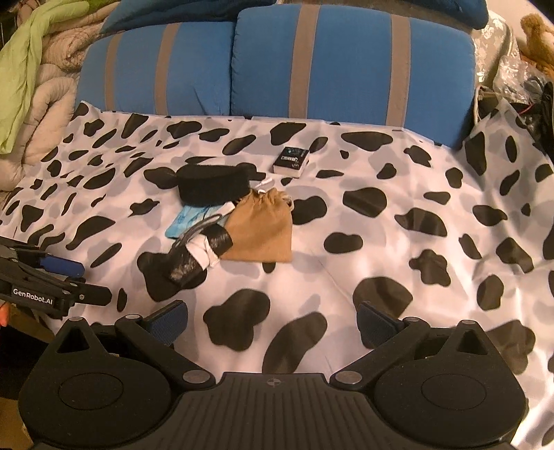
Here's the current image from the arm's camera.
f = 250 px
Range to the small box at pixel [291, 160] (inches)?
Depth: 17.7 inches.
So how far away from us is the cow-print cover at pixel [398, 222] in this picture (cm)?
The depth is 34.5 centimetres.
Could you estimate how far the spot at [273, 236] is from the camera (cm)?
33.3 centimetres, roughly.
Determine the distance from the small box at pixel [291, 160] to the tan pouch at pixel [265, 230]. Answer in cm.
Close to 17.6 centimetres.
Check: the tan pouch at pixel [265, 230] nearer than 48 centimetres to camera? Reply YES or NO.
YES
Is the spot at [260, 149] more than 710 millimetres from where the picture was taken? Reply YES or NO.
NO
